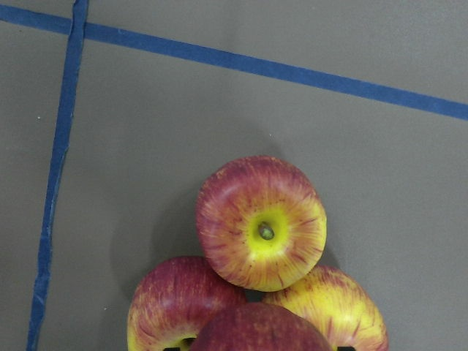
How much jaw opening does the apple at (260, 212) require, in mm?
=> 64 mm
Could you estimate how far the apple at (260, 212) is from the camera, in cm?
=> 16.3 cm
